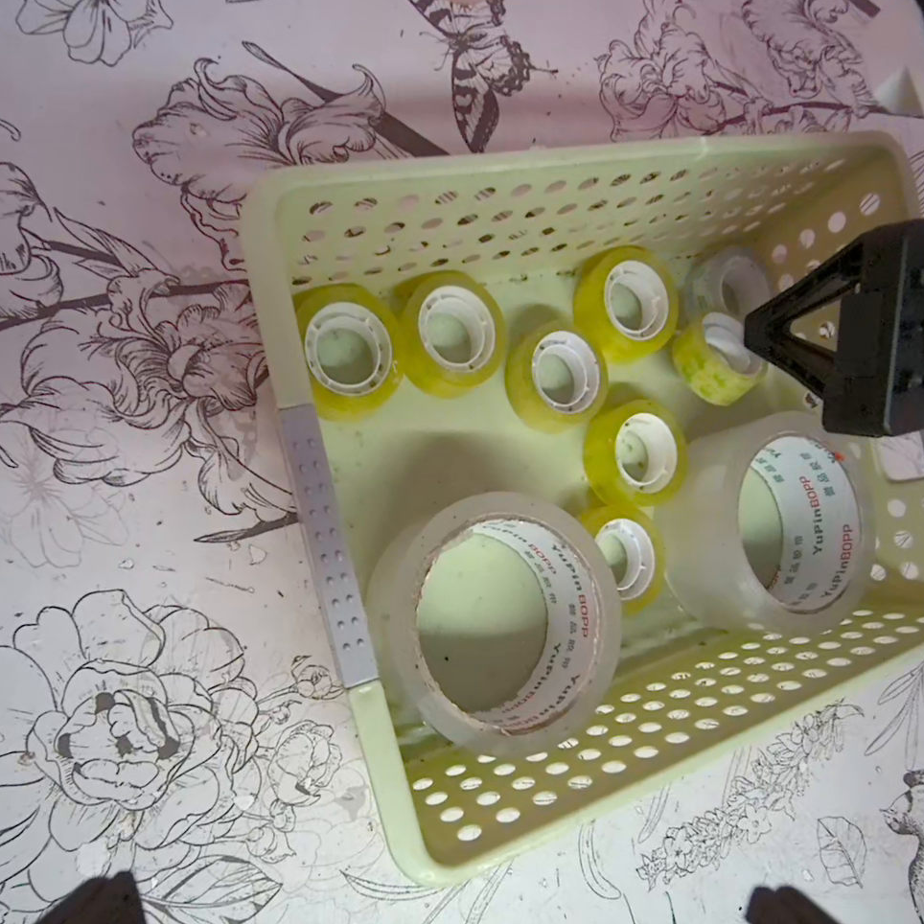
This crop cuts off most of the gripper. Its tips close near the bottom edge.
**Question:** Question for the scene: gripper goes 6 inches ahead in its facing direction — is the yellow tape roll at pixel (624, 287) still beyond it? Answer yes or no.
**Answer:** Yes.

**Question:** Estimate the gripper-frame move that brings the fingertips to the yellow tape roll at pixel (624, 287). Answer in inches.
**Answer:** Right by 3.4 inches, up by 2.2 inches and forward by 10.6 inches.

